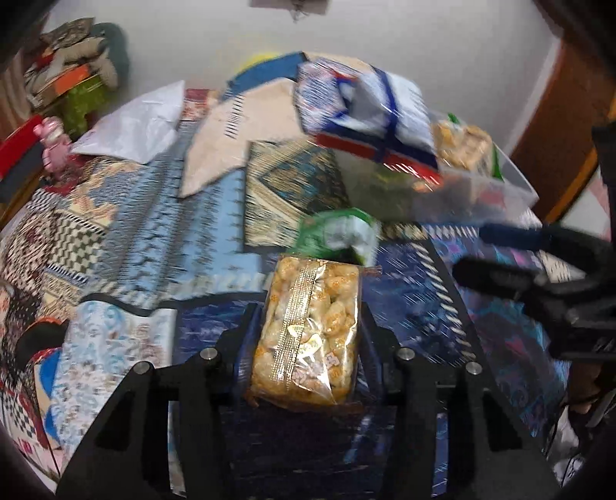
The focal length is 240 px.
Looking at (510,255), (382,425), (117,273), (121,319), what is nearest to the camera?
(382,425)

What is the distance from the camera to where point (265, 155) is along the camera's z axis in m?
0.25

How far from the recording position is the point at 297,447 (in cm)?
9.8

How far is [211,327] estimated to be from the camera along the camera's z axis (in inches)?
5.48

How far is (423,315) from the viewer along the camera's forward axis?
15.0 centimetres

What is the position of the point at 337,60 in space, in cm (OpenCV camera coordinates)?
(7.5, -49.0, 47.0)

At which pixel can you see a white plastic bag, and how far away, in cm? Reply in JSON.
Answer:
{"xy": [135, 123], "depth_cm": 51.2}

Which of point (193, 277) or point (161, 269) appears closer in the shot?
point (193, 277)

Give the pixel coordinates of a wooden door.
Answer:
[558, 146]

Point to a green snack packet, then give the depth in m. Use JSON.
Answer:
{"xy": [339, 235], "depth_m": 0.158}

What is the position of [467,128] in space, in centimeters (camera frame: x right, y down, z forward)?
(18.4, -13.9, 20.2)

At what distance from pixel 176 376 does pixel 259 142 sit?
278mm

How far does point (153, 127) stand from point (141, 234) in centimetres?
56.9

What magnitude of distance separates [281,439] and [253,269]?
0.12m

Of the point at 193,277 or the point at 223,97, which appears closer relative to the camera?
the point at 193,277

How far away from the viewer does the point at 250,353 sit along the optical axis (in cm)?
8.4

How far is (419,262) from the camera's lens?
0.18 metres

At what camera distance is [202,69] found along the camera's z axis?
3.147 ft

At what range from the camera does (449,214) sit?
8.39 inches

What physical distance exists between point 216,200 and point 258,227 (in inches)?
2.06
